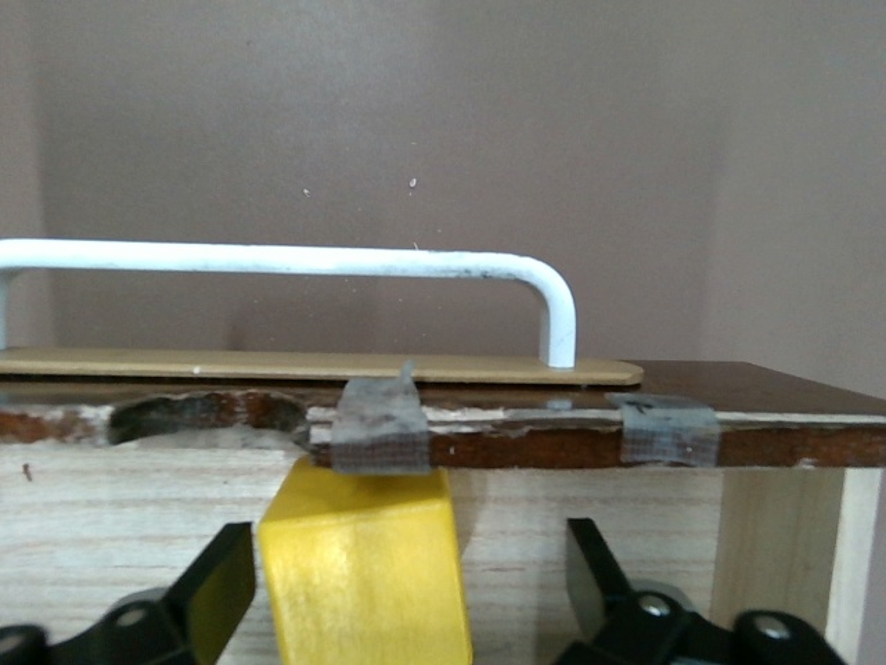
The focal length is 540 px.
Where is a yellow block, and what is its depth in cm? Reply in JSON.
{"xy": [357, 547], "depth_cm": 13.0}
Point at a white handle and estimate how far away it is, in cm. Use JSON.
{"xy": [20, 255], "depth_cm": 13.5}
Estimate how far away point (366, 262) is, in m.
0.14
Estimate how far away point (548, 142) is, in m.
0.28
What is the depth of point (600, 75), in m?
0.27
